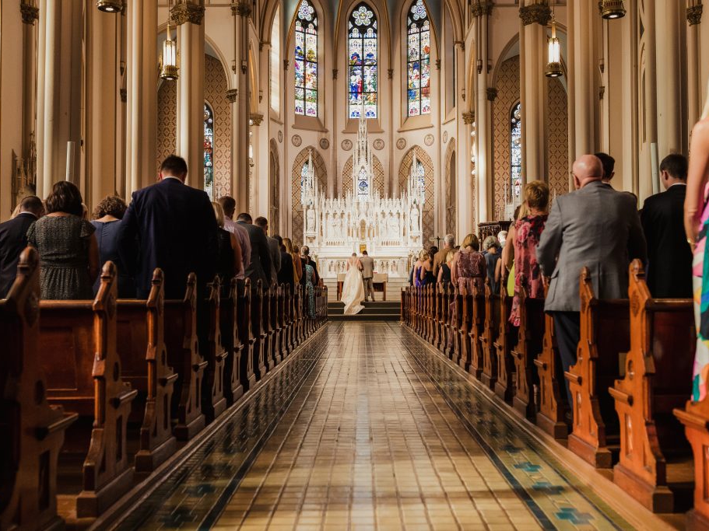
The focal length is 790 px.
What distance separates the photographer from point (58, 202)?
4558 millimetres

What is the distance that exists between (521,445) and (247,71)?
19984 millimetres

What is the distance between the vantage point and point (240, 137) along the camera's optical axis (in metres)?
21.8

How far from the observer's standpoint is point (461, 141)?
2782 cm

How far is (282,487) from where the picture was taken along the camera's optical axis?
3.77 meters

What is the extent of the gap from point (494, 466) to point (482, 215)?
18381mm

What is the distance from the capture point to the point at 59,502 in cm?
330

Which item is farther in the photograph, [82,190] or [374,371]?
[82,190]

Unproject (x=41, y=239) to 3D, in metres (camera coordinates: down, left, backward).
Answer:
(-0.15, 1.84, -4.63)

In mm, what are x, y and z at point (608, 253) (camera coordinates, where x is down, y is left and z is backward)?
(-69, -1416, -4410)

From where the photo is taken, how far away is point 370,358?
1021 centimetres

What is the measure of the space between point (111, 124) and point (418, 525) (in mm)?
13625

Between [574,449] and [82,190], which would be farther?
[82,190]

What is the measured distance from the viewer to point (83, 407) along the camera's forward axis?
381 centimetres

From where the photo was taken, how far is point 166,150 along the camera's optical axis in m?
27.9

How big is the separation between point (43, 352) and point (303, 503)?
1.43m

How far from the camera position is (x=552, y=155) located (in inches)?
1041

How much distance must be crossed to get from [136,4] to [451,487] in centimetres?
1177

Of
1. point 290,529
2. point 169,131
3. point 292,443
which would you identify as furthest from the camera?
point 169,131

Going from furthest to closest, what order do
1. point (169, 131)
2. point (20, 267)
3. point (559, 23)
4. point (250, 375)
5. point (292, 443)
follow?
point (169, 131) > point (559, 23) > point (250, 375) > point (292, 443) > point (20, 267)

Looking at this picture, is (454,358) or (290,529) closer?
(290,529)

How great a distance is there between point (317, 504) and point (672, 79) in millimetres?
7332

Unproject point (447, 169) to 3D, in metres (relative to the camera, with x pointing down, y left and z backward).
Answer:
(-3.77, -3.65, -31.10)
